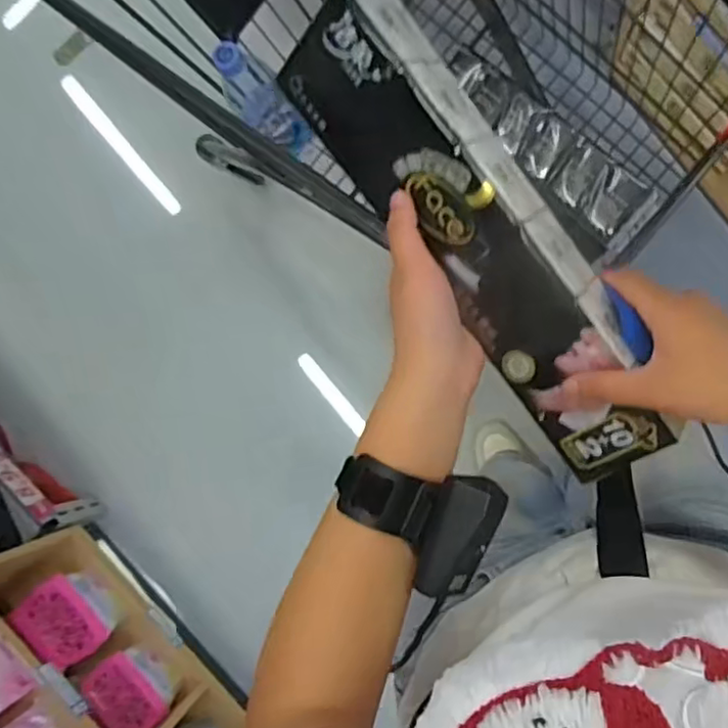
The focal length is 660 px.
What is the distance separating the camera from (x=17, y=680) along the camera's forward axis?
106.2 centimetres

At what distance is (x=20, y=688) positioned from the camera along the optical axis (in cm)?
106.0

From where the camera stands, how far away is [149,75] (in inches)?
32.90

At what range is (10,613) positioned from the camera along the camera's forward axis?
1.25 m

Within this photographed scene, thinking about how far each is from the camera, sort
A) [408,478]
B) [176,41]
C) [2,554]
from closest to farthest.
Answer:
[408,478]
[176,41]
[2,554]

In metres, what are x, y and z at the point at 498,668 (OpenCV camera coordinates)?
(0.053, 0.118, 0.241)

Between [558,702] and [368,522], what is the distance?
0.17 metres

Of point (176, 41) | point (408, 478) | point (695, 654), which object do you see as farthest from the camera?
point (176, 41)

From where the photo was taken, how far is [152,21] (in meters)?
0.81

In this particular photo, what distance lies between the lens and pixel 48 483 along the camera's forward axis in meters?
1.51

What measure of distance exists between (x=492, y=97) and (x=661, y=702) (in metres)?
0.78

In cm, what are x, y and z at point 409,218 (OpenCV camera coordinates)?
(3.0, -8.1, 39.3)

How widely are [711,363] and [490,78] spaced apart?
609 mm

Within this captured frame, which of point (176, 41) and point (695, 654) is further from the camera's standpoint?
point (176, 41)

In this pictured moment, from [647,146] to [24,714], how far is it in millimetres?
1215

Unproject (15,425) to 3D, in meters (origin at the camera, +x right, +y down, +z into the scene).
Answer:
(-0.767, 0.154, 1.613)

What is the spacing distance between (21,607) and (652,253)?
140.1cm

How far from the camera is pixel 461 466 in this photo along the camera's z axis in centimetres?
127.1

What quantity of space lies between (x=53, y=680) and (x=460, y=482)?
102.3 cm

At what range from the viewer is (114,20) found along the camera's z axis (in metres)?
0.78

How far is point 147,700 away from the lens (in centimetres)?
123.4

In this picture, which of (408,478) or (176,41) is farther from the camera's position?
(176,41)

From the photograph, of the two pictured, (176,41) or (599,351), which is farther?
(176,41)
